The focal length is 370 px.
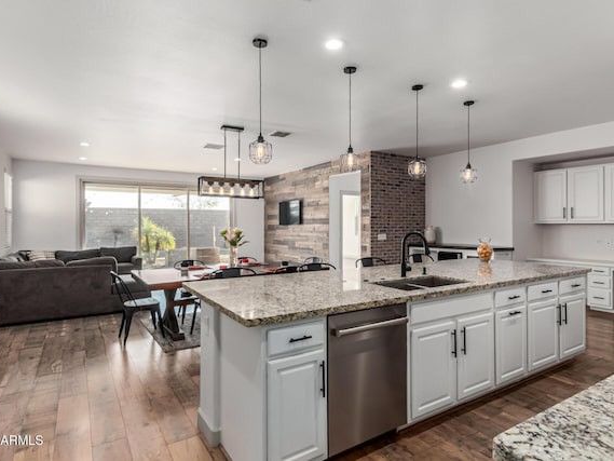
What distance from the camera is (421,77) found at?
3336mm

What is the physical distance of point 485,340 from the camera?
104 inches

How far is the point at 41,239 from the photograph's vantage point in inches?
301

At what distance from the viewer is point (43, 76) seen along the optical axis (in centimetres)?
329

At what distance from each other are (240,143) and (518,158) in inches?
172

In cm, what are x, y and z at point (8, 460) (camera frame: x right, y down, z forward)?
(-170, 131, 213)

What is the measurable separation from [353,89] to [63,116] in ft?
11.5

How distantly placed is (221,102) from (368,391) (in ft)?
10.5

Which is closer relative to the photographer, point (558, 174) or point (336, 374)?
point (336, 374)

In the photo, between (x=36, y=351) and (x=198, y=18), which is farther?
(x=36, y=351)

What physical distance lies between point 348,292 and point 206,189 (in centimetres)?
305

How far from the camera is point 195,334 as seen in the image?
4570 millimetres

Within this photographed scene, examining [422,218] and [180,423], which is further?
[422,218]

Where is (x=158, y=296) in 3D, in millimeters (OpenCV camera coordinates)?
(-2896, 1280, 7224)

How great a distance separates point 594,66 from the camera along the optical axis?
3.12 metres

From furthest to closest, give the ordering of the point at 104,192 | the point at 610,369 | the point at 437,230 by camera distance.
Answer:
1. the point at 104,192
2. the point at 437,230
3. the point at 610,369

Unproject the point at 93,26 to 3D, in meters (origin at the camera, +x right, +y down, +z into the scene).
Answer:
(-1.43, -1.36, 2.48)

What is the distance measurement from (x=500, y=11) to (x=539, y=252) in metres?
5.14

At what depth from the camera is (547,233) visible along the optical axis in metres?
6.35

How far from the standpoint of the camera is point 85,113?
4.38 metres

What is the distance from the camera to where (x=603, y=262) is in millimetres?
5483

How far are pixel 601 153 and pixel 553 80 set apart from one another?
110 inches

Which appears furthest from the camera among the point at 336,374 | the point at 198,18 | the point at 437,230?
the point at 437,230
